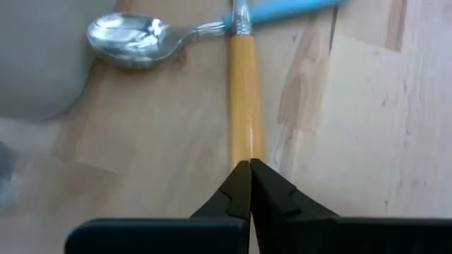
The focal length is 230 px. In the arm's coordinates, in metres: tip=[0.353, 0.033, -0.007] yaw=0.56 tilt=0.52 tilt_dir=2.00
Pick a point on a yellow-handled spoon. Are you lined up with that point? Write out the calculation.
Yellow-handled spoon: pixel (246, 106)
Going straight down, the gripper lands at: (246, 168)
Gap right in the image ≈ -0.002 m
Gap up in the image ≈ 0.029 m
Image right, in the arm's axes = (cos(yaw), sin(yaw)) = (cos(0.56), sin(0.56)) = (0.847, 0.531)
Image up, in the arm's axes = (-sin(yaw), cos(yaw)) = (-0.531, 0.847)
Move = gap right × image right + gap up × image up = -0.002 × (0.847, 0.531) + 0.029 × (-0.531, 0.847) = (-0.017, 0.024) m
New position = tip + move = (0.353, 0.033) + (-0.017, 0.024) = (0.336, 0.057) m
Distance to move = √((-0.017)² + 0.024²) = 0.029 m
Lined up (within 0.02 m)? 0.029 ≥ 0.02, so no
